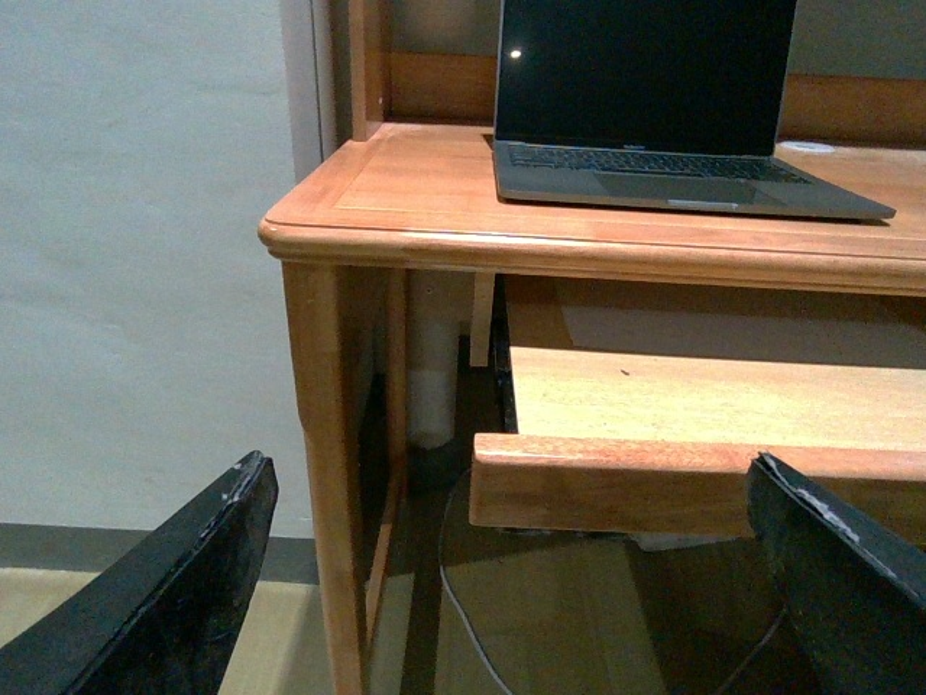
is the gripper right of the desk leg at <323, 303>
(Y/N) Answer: Y
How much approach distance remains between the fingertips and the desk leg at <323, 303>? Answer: roughly 11.3 inches
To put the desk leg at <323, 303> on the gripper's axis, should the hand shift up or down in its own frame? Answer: down
